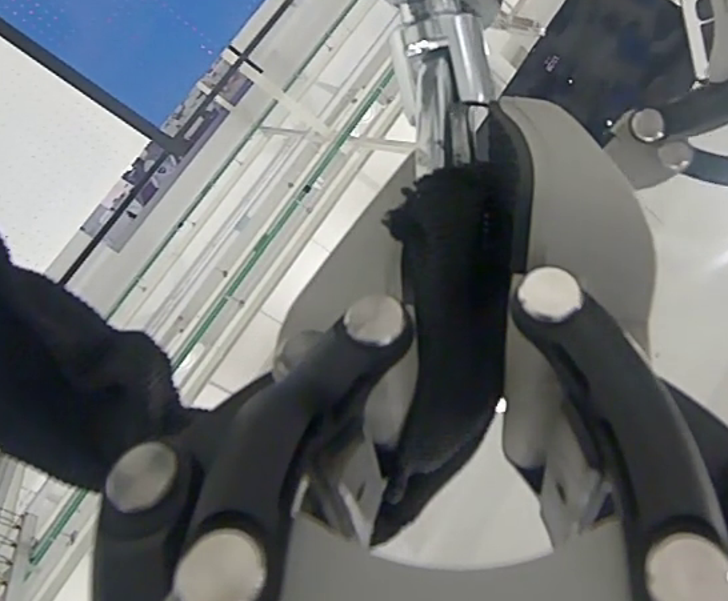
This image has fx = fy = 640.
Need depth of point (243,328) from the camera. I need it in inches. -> The depth is 212.3 in.
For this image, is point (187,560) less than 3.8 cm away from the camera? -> no
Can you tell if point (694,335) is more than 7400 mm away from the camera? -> no
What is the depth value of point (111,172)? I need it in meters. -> That's 2.639 m.
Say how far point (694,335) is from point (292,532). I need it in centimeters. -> I get 341.5 cm.
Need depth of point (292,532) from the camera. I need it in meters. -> 0.071 m from the camera.
